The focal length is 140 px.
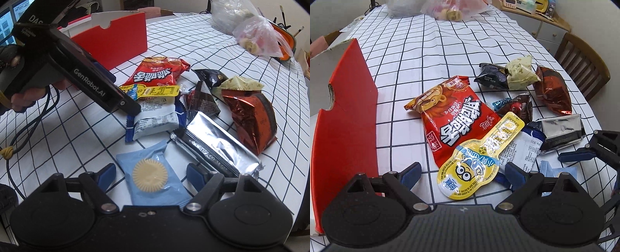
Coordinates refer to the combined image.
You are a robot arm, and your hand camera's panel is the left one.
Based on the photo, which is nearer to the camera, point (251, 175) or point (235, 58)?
point (251, 175)

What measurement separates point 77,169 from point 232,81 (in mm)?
249

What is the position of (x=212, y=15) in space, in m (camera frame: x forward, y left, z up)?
(0.481, -0.290, 0.564)

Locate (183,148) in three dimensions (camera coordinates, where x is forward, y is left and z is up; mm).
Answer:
(167, -37, -20)

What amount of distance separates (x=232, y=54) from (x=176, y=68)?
0.823ft

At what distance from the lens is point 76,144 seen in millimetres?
185

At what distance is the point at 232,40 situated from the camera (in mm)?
405

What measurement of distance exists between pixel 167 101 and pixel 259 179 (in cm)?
16.3

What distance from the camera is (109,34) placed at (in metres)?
0.227

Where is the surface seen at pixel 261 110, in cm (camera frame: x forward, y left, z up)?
(13.5, -13.0, 2.5)

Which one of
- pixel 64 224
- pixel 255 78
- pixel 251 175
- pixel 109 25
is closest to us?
pixel 64 224

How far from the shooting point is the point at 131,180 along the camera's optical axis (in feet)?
0.440

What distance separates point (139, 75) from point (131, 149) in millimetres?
128

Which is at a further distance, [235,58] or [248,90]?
[235,58]

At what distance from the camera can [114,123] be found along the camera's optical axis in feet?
0.666

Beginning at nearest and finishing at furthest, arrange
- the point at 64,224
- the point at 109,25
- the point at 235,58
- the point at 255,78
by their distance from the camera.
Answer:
1. the point at 64,224
2. the point at 109,25
3. the point at 255,78
4. the point at 235,58

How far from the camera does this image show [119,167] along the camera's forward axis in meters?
0.165

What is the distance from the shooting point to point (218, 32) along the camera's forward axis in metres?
0.460

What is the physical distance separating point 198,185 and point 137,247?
0.088m

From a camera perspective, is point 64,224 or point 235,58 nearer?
point 64,224

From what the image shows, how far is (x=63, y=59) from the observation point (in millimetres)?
90

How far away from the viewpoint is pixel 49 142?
0.187 m

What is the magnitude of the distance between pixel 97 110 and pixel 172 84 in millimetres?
126
